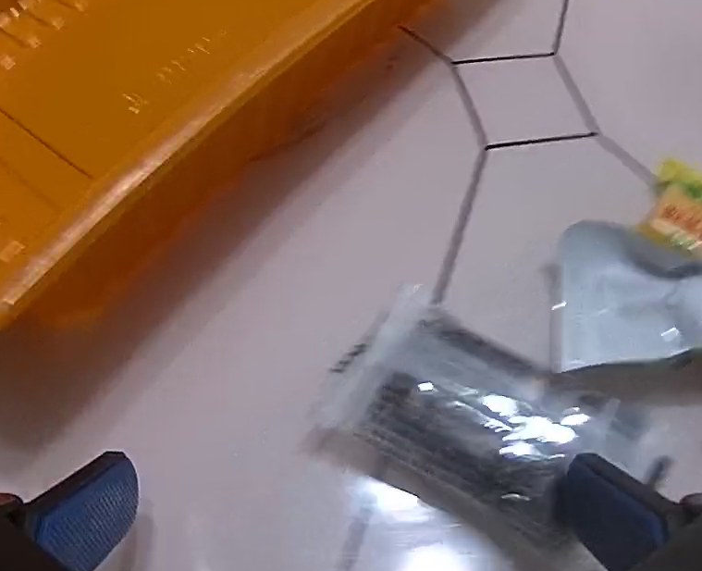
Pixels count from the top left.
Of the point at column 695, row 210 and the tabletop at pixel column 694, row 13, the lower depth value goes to the point at column 695, row 210.
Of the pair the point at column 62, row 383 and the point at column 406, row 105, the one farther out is the point at column 406, row 105.
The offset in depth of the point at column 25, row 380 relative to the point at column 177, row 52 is -64 mm.
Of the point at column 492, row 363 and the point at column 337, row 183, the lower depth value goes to the point at column 492, row 363.
